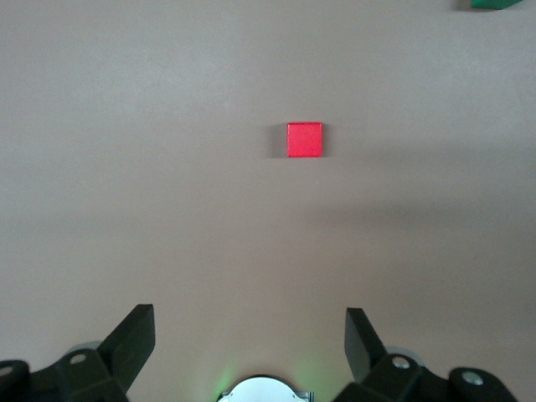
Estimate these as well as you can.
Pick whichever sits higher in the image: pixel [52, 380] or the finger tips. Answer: The finger tips
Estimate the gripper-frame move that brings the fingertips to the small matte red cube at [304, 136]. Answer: 5.9cm to the right, 13.4cm up, 32.2cm forward
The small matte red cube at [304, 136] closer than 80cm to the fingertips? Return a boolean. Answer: True
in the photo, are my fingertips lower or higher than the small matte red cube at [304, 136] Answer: Lower
